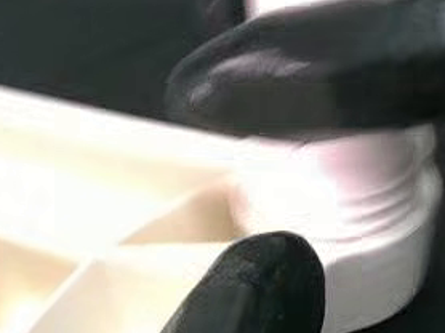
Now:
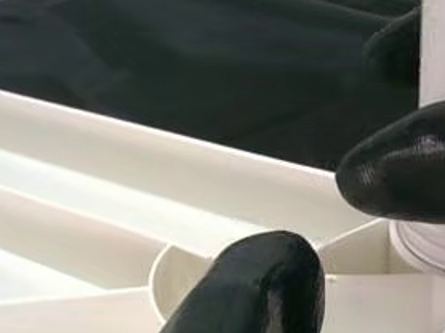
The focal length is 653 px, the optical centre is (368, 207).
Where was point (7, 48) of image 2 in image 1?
out of view
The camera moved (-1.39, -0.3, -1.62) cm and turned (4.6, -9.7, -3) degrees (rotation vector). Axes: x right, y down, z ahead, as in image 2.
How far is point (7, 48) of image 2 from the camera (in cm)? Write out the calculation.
Match in image 1: out of view, so can't triangulate
Depth by eye ≈ 40.4 cm
